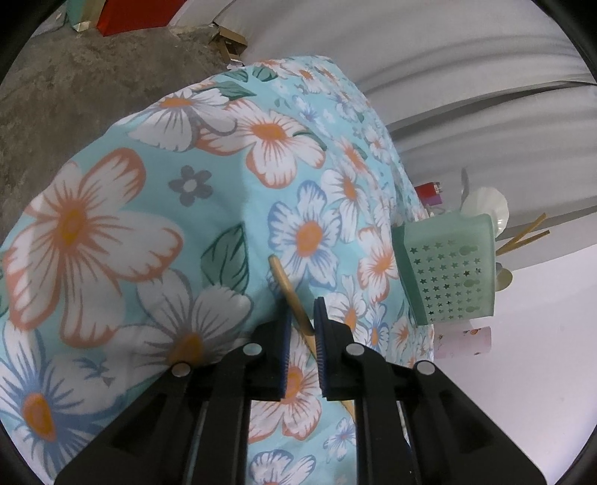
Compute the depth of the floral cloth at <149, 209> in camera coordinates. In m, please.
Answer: 0.070 m
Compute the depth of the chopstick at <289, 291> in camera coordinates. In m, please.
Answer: 0.107 m
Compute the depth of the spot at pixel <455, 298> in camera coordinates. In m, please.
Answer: 0.278 m
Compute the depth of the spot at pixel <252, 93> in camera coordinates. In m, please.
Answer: 0.127 m
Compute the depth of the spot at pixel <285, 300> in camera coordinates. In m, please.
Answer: 0.109 m
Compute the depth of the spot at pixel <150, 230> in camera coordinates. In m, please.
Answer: 0.068 m
